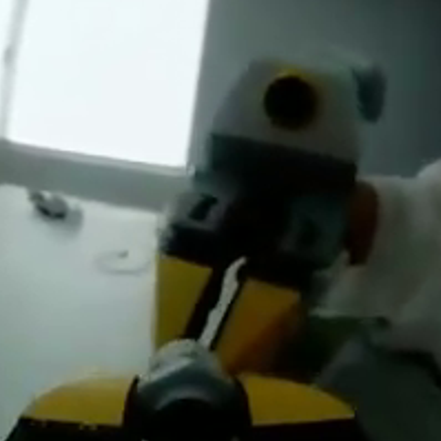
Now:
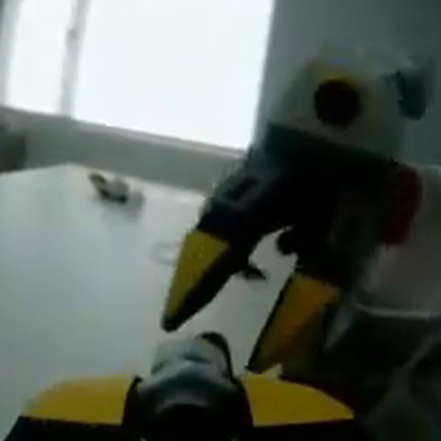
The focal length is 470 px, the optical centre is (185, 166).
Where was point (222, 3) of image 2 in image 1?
[155, 22]
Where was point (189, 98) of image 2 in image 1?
[123, 117]
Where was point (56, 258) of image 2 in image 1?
[1, 269]
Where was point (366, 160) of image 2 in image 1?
moved
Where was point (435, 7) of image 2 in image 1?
[364, 21]
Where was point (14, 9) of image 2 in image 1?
out of view
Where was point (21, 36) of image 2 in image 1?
out of view
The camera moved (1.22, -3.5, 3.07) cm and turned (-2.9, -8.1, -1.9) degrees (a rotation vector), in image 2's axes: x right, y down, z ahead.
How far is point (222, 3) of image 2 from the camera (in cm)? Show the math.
In image 1: (155, 22)
Lens distortion: too large to triangulate
Estimated depth ≈ 242.7 cm
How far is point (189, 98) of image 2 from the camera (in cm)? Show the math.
In image 1: (123, 117)
Lens distortion: small
Without the rotation = (123, 117) rotated by (2.9, 8.1, 1.9) degrees = (192, 92)
Shift in y = 92 − 98 = -6 px, too small to triangulate
Estimated depth ≈ 253.0 cm
